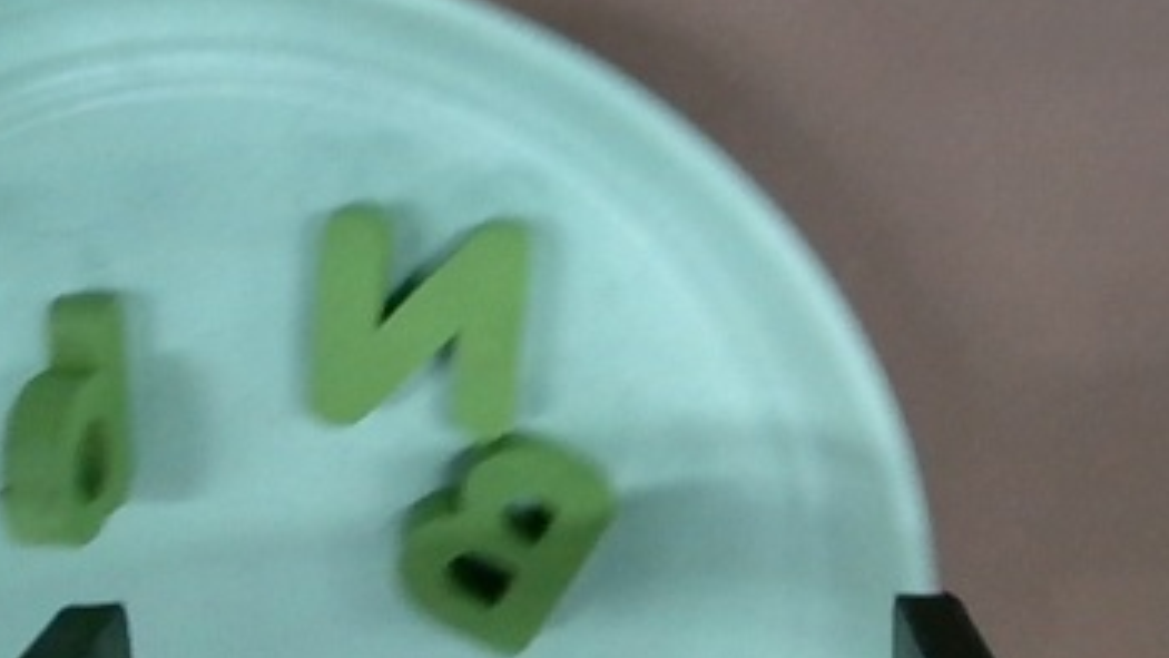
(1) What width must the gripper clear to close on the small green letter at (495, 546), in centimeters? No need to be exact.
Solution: 2 centimeters
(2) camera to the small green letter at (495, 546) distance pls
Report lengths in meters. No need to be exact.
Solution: 0.19 meters
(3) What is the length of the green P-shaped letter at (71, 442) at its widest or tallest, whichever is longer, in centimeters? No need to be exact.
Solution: 3 centimeters
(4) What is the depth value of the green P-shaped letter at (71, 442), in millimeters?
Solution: 173 millimeters
